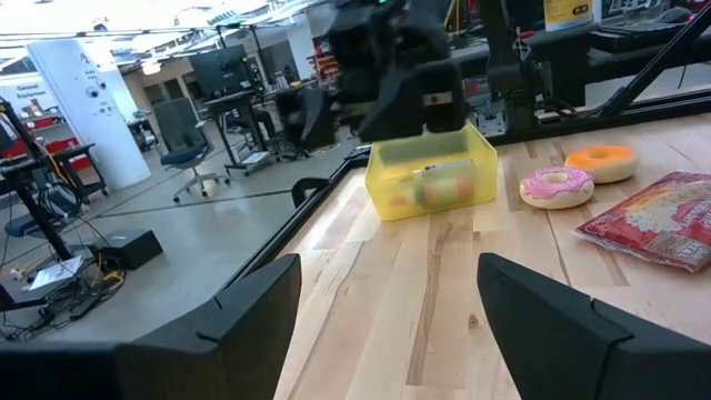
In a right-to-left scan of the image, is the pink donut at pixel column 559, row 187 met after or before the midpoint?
Before.
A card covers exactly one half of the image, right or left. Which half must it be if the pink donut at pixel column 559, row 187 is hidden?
Right.
